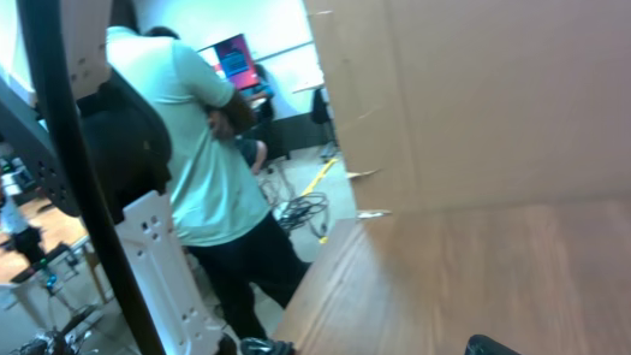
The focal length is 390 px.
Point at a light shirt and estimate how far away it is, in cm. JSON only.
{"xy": [220, 207], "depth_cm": 118.4}
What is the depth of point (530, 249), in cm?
63.3
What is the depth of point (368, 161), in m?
0.86
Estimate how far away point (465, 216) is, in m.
0.79
